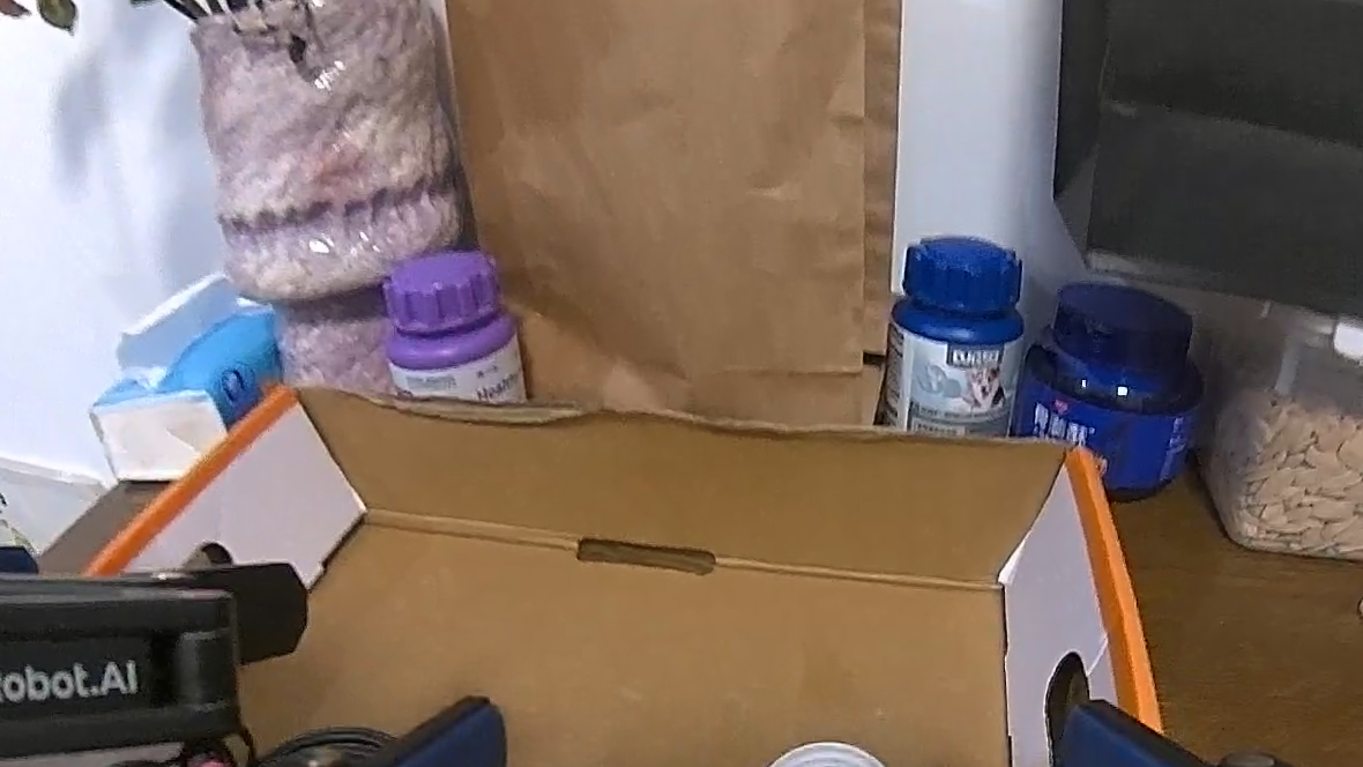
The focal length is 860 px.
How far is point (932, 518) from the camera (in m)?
0.319
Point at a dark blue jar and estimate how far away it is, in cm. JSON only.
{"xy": [1109, 381], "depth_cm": 36.7}
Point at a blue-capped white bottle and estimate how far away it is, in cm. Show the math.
Location: (955, 334)
Endpoints: (890, 329), (1021, 342)
Apparent size = sqrt((1021 - 890)^2 + (342 - 329)^2) = 132 px
True size: about 6.0 cm
Depth = focal length * true size / apparent size = 860 * 6.0 / 132 = 39.1 cm
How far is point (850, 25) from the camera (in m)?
0.309
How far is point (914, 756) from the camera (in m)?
0.269
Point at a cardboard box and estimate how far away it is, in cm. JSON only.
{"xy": [672, 605], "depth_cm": 32.5}
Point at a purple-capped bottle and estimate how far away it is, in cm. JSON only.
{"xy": [454, 334], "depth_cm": 35.8}
